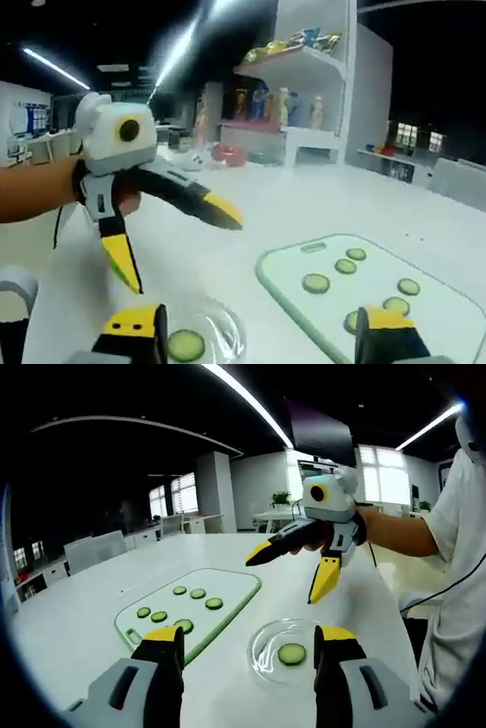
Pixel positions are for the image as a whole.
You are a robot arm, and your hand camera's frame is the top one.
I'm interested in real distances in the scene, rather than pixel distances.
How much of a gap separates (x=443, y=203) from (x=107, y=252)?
3.060 ft

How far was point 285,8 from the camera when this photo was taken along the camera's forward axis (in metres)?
1.33

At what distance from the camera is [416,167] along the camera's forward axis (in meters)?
1.84

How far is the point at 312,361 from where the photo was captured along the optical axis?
14.0cm

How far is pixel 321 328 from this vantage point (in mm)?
170

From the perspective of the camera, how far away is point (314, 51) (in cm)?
87.1

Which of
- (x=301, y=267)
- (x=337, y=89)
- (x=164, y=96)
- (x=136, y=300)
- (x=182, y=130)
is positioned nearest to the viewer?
(x=136, y=300)

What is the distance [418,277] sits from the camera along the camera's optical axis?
22.5 cm

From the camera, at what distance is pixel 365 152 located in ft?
7.66

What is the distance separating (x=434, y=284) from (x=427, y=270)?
4.2cm

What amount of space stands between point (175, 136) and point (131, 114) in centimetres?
104.9

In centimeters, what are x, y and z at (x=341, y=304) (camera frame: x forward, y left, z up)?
(19.9, -9.9, -12.5)

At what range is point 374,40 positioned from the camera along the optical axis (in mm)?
2554

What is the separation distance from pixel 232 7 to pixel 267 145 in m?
3.32

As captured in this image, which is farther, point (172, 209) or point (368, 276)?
point (172, 209)

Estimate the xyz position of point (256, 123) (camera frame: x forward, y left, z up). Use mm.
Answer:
(1115, -62, 287)

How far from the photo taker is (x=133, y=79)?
233.30 inches

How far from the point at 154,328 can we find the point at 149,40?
5526 millimetres

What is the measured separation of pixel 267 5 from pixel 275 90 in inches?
99.52

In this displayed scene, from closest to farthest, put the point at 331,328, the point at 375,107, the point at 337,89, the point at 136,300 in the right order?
the point at 331,328 < the point at 136,300 < the point at 337,89 < the point at 375,107

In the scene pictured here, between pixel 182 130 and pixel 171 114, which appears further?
pixel 171 114

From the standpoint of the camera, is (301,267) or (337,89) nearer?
(301,267)

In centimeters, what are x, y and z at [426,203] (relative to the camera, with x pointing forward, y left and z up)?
(58.1, -58.9, -5.8)
